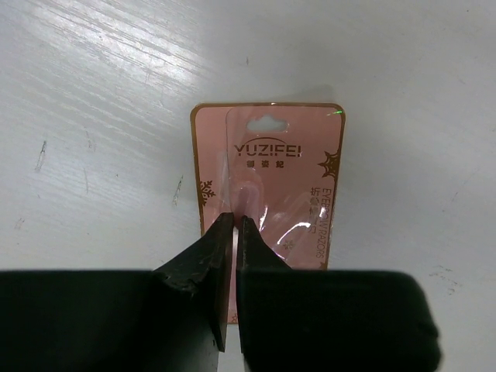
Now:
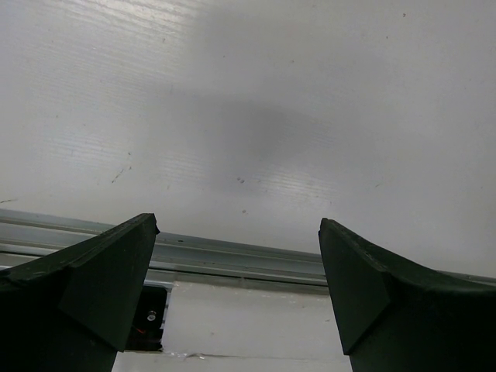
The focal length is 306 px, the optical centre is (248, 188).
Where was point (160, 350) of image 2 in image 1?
out of view
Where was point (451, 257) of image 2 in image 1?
out of view
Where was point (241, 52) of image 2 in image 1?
out of view
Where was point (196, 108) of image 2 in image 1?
out of view
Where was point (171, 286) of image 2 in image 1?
out of view
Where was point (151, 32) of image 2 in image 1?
out of view
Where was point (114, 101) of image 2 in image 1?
out of view
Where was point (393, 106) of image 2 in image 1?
out of view
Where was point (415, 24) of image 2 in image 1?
out of view
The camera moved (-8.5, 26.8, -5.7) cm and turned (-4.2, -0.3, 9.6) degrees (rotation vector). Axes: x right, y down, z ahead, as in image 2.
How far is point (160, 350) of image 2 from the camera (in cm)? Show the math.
Same point in image 1: out of view, so can't triangulate
Estimated depth ≈ 44.7 cm
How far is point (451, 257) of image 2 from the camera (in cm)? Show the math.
Same point in image 1: out of view, so can't triangulate
Estimated depth ≈ 43.7 cm
